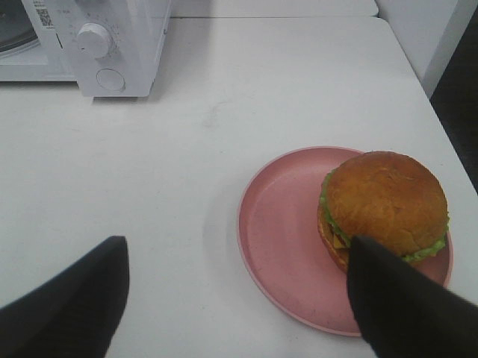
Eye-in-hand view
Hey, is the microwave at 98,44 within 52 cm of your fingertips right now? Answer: Yes.
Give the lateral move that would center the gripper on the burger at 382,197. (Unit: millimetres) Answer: The left-right offset of the burger at 382,197 with respect to the end effector is 118 mm right.
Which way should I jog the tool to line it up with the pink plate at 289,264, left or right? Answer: In the photo, the pink plate at 289,264 is found to the right of the gripper.
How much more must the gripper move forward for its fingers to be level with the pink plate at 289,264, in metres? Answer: Along the tool axis, the pink plate at 289,264 sits beyond the tool tip by 0.202 m.
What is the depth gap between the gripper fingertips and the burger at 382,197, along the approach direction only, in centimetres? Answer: For the fingertips to be even with the burger at 382,197, the arm must advance 16.7 cm.
